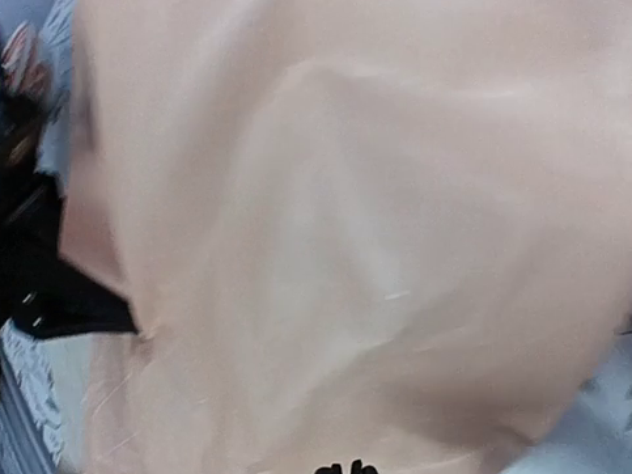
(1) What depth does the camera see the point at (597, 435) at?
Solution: About 10.1 centimeters
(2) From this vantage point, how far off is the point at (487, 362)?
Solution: About 12.0 centimeters
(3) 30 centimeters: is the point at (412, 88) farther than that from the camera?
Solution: No
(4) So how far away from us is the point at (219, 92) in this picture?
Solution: About 17.4 centimeters
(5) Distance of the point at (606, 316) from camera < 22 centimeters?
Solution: Yes
